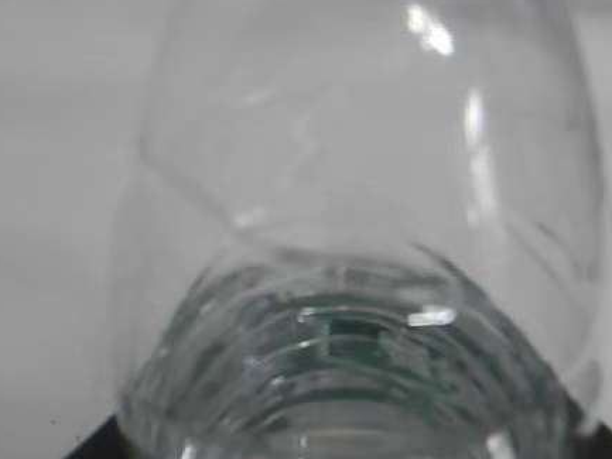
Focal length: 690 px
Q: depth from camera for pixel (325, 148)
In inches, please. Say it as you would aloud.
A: fourteen inches
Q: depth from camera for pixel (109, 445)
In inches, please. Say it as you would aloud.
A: four inches
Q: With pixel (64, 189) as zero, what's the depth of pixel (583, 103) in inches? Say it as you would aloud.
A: three inches
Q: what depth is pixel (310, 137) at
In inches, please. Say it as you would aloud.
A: fourteen inches
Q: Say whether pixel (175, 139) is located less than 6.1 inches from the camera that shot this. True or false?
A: false
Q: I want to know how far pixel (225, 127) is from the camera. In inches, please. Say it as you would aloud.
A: fourteen inches
